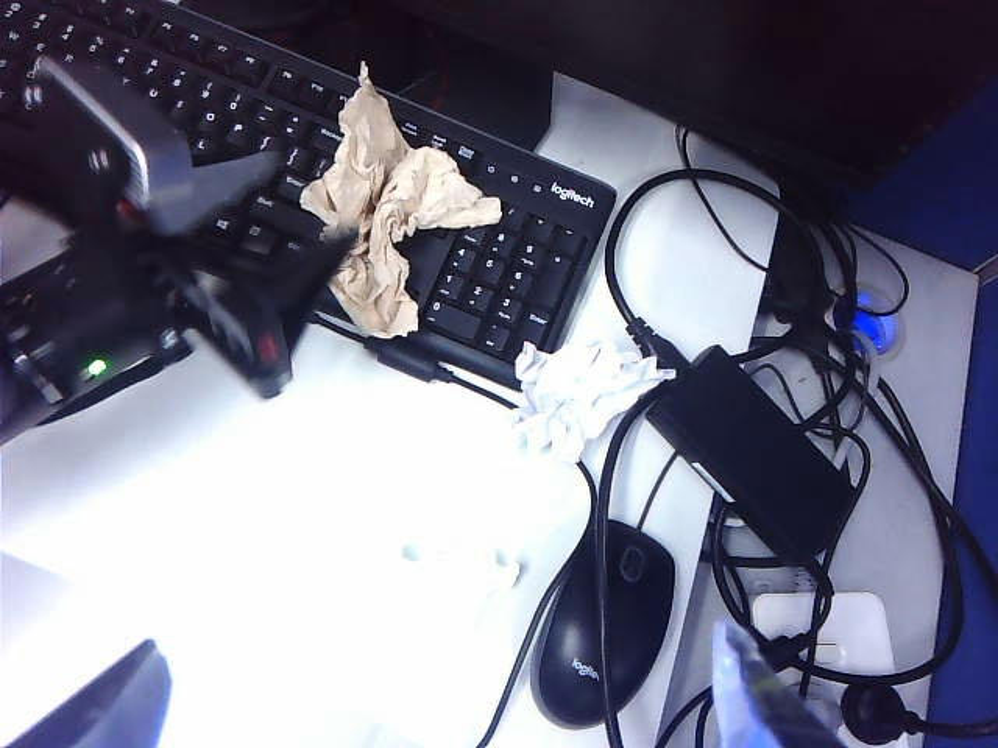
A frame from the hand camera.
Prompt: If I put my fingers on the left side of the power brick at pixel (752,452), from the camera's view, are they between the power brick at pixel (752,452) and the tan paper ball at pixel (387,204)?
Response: Yes

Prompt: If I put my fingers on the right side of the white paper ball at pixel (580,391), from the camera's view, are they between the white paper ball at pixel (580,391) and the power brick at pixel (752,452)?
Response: Yes

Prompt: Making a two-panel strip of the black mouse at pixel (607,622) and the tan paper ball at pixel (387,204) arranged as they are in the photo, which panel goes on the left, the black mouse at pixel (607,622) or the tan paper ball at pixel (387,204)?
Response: The tan paper ball

